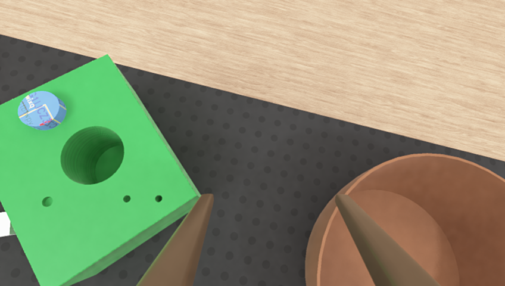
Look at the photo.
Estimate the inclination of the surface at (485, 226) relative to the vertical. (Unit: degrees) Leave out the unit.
12

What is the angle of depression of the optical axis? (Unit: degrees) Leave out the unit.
73

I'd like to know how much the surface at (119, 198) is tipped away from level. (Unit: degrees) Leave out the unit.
0

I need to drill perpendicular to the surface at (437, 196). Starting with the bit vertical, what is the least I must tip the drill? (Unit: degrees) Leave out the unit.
75

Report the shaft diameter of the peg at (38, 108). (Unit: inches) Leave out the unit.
1.0

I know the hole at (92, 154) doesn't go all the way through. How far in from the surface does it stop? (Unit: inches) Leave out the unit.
2.0

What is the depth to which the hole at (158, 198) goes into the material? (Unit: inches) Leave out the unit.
0.4

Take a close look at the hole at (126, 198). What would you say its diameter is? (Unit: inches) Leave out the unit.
0.2

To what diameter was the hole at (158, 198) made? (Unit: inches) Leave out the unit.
0.2

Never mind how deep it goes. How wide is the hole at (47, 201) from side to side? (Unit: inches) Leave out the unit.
0.3

